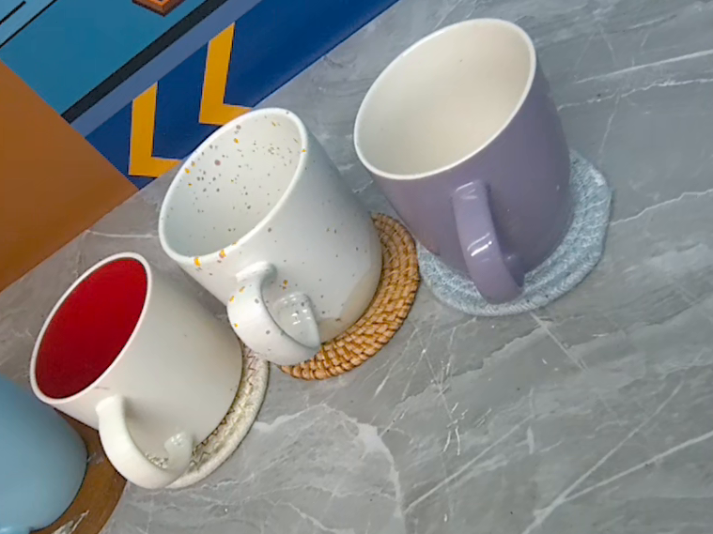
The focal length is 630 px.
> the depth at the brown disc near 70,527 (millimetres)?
Around 373 mm
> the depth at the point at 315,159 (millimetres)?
Around 299 mm
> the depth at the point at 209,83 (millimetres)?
Around 567 mm
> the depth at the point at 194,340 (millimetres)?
Around 340 mm
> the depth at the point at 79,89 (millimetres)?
Around 545 mm
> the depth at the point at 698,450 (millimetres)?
Around 236 mm
